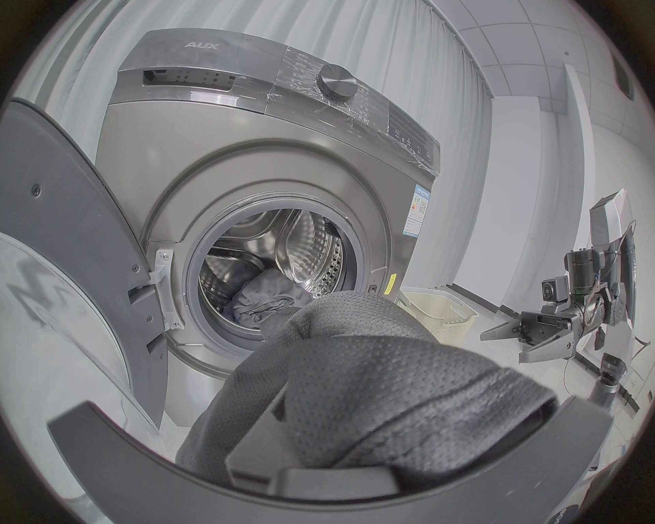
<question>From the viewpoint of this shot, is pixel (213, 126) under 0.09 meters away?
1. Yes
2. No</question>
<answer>2.</answer>
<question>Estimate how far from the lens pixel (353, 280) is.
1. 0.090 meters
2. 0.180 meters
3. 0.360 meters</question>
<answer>3.</answer>
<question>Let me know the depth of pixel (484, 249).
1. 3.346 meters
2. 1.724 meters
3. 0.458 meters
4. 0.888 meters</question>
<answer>2.</answer>
